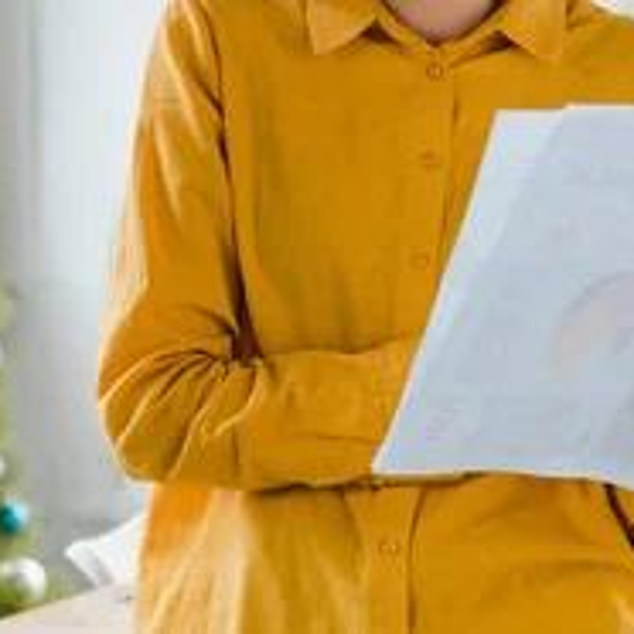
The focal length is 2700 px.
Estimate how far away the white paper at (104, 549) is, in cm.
242.6
